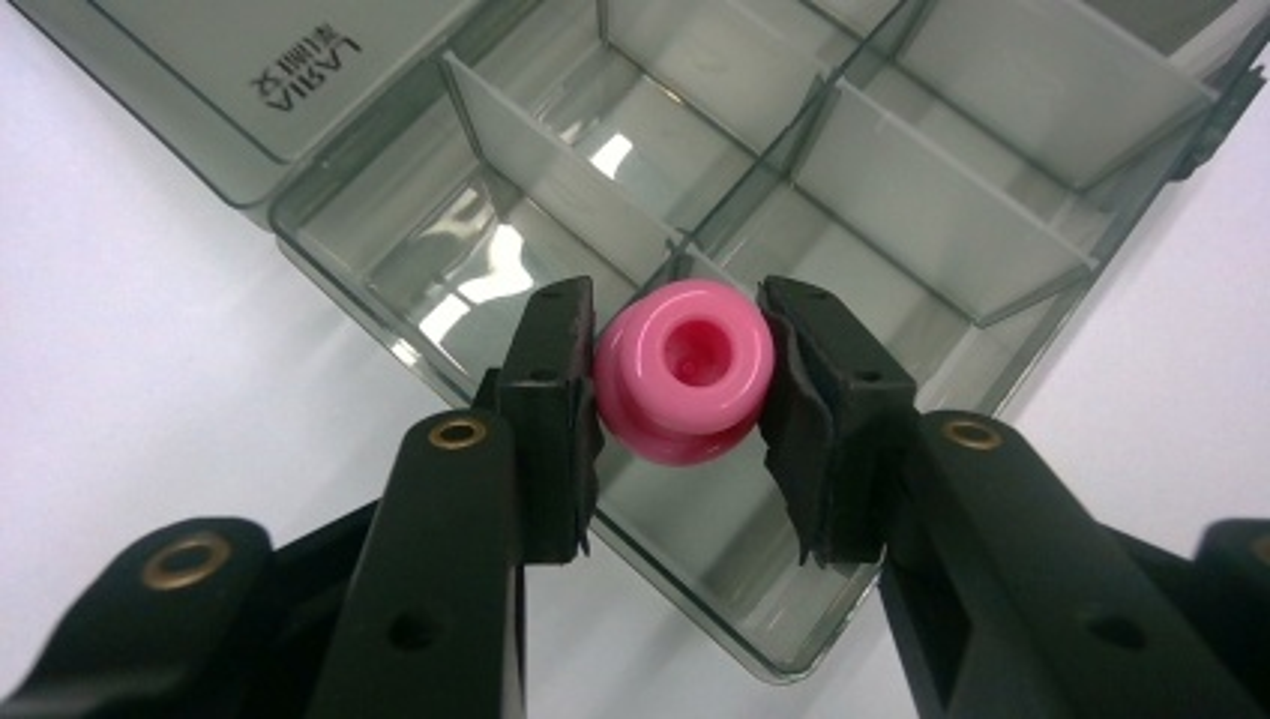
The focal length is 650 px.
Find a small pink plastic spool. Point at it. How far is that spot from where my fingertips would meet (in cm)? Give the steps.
Where the fingertips would meet: at (694, 397), depth: about 11.2 cm
Small pink plastic spool: at (684, 352), depth: about 9.3 cm
Forward = object depth - fingertip depth = 9.3 - 11.2 = -1.9 cm
Right of the fingertips: about -0.3 cm
Down from the fingertips: about -0.8 cm
Total distance = sqrt(forward^2 + right^2 + down^2) = sqrt((-1.9)^2 + (-0.3)^2 + (-0.8)^2) = 2.1 cm
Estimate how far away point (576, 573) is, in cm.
14.8
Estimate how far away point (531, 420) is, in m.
0.08
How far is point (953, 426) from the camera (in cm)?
7.3
